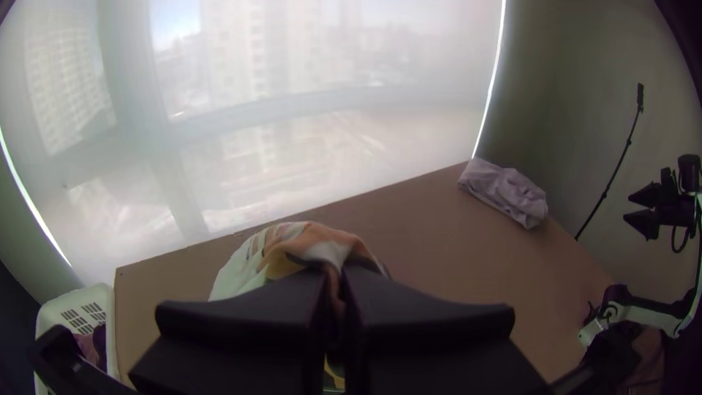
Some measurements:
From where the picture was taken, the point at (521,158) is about 1031 mm away.
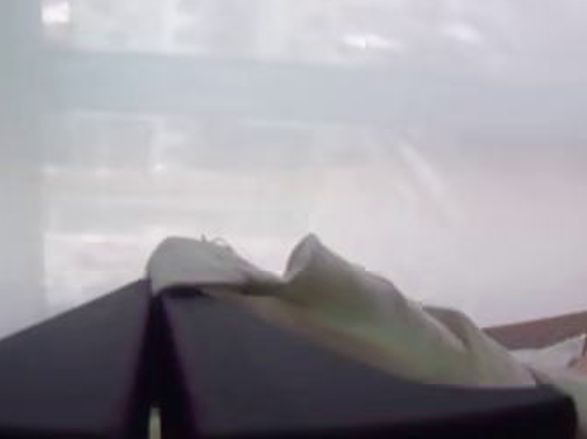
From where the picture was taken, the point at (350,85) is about 711 mm away.
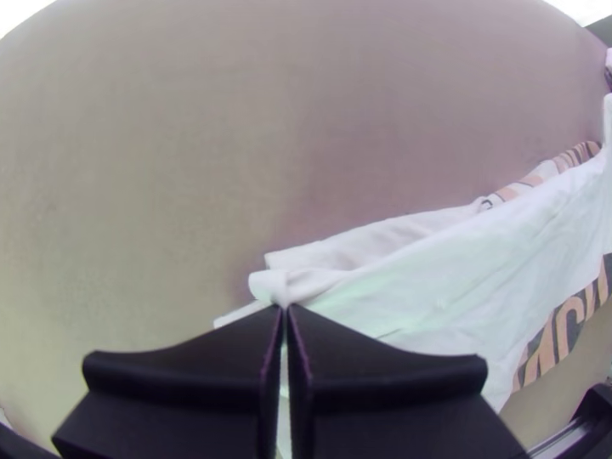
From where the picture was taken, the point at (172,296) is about 149 mm away.
